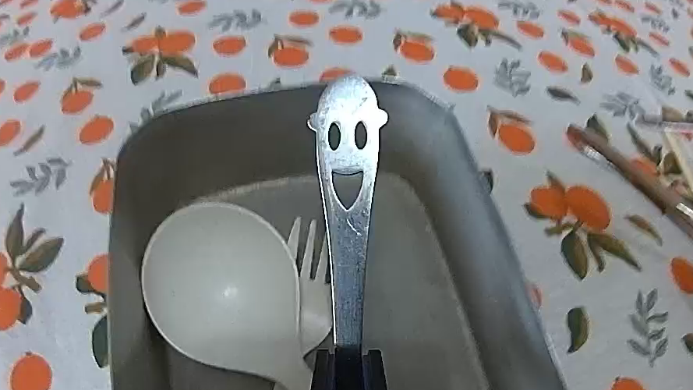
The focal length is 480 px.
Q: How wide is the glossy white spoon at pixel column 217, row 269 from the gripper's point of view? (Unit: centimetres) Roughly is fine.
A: 5 centimetres
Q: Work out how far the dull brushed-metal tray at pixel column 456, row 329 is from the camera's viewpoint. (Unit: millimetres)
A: 181 millimetres
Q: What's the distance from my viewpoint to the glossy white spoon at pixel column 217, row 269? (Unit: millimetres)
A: 164 millimetres
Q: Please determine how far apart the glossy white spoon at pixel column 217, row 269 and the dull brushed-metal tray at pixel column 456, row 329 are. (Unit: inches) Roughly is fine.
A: 4 inches
